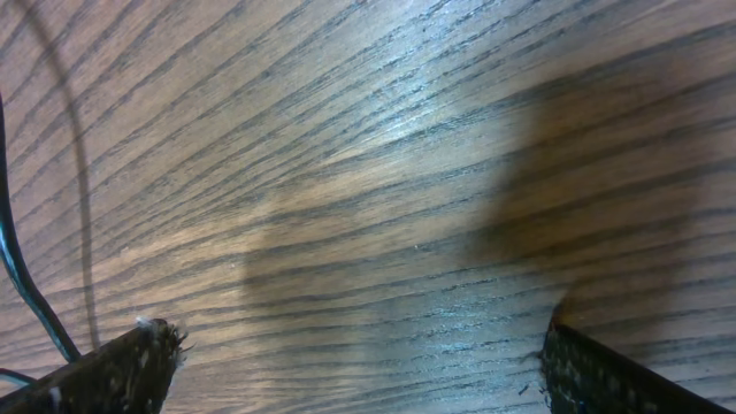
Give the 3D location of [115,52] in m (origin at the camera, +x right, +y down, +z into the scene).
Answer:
(-0.077, -0.047, 0.114)

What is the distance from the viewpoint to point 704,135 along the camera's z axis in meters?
0.07

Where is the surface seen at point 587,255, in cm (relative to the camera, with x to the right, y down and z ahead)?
(5.2, 1.2, 8.7)

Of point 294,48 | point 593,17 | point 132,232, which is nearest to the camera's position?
point 593,17

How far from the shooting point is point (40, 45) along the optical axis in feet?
0.40

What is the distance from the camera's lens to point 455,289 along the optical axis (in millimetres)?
100

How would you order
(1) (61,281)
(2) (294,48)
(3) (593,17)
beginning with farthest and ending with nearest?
(1) (61,281)
(2) (294,48)
(3) (593,17)

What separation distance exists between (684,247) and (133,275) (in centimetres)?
17.0

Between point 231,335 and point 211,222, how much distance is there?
4.3 centimetres

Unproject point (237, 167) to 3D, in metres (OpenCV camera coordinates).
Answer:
(-0.038, -0.011, 0.111)

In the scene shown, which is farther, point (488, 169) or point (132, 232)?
point (132, 232)

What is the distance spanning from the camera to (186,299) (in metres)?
0.14

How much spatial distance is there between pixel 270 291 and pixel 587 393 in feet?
0.29

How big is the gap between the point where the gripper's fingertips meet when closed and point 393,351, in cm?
2.2

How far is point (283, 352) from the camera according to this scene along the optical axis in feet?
0.42

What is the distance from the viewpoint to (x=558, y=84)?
0.257 feet

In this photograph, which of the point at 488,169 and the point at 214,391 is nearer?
the point at 488,169

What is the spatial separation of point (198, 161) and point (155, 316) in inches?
2.79

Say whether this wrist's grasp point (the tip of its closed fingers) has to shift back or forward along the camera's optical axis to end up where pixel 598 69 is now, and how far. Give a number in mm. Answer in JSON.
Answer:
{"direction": "back", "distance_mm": 19}

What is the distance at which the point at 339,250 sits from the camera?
0.11 m

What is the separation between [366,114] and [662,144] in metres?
0.06

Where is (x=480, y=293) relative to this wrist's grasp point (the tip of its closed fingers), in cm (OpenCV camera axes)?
(3.1, -1.1, 0.3)

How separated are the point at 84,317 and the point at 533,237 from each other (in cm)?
18.3

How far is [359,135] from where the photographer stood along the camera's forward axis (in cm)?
9.6

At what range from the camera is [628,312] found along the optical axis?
0.09 meters

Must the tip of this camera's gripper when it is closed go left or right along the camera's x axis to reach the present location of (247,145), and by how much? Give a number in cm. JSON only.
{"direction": "left", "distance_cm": 3.4}

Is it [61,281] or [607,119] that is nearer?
[607,119]
